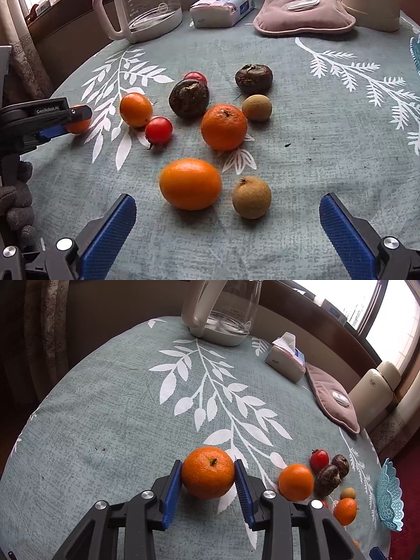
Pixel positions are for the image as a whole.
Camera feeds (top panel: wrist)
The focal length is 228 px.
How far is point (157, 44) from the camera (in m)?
0.41
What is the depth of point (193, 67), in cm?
31.1
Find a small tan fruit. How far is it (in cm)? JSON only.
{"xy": [251, 197], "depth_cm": 13.7}
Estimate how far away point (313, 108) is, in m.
0.21
